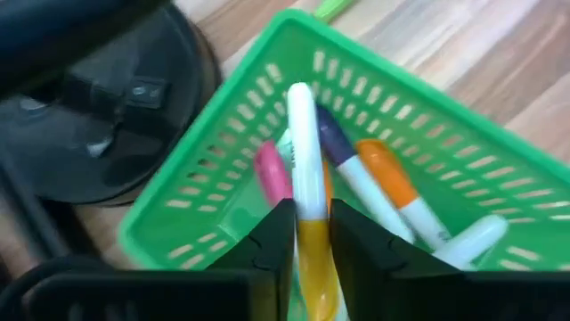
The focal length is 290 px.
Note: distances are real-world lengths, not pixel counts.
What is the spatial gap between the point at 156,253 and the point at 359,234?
0.08 meters

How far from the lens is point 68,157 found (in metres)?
0.14

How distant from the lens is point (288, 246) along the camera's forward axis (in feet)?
0.24

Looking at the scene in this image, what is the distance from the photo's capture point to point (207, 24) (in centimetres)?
17.5

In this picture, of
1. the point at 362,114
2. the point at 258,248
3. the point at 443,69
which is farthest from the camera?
the point at 443,69

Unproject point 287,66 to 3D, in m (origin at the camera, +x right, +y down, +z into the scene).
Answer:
(0.000, -0.042, 0.125)

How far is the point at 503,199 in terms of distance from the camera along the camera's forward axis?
0.12m

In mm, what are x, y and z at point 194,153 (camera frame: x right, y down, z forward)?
(-35, -4, 110)

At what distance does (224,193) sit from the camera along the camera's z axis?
0.15m

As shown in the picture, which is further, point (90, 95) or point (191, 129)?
point (90, 95)

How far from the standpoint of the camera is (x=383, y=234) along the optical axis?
7.5 centimetres

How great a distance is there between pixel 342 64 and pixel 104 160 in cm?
12.0

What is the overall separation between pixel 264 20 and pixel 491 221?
0.518 feet

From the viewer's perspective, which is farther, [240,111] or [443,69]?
[443,69]

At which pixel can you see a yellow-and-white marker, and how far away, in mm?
[304,169], 102 mm

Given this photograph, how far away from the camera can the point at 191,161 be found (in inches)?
4.40

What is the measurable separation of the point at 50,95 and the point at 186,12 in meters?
0.09

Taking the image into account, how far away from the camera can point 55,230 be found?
0.484 ft
